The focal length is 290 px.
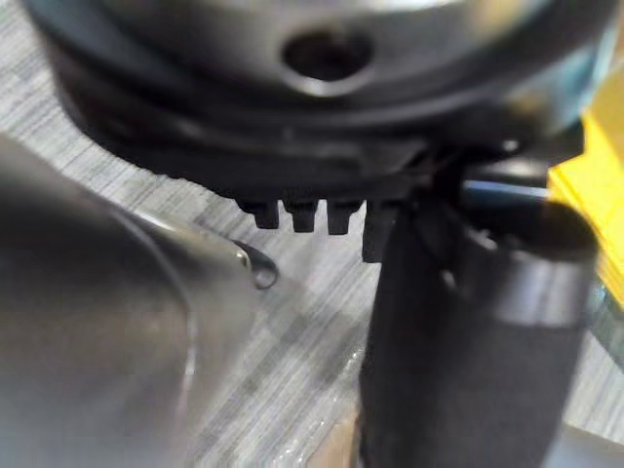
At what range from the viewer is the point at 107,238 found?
0.092m

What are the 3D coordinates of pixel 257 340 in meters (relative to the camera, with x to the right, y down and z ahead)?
(-0.127, 0.171, 0.552)

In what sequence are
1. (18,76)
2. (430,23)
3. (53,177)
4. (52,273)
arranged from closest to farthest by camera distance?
(430,23), (52,273), (53,177), (18,76)

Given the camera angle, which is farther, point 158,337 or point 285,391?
point 285,391

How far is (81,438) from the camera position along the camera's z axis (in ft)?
0.243

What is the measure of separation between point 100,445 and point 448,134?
11.3 centimetres

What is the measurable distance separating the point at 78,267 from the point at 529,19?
10.3 centimetres

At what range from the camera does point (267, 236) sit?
1.782 feet

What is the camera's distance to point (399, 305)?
50 millimetres

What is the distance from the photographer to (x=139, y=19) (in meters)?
0.037

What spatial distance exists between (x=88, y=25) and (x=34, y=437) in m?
0.080

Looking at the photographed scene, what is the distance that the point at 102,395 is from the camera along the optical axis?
0.080m

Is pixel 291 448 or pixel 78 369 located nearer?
pixel 78 369

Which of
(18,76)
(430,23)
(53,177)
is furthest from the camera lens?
(18,76)

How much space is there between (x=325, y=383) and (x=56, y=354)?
59.3cm

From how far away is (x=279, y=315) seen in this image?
55.9 centimetres

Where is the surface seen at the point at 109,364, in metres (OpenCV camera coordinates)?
(-0.061, 0.032, 0.083)

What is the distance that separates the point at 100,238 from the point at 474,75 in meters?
0.103

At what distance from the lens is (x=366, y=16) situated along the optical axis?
0.039 m

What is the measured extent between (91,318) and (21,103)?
0.646m

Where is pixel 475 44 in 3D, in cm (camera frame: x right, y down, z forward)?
(1.9, -2.6, 3.6)

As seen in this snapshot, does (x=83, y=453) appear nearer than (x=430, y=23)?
No

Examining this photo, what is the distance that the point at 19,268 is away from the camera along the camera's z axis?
0.061m
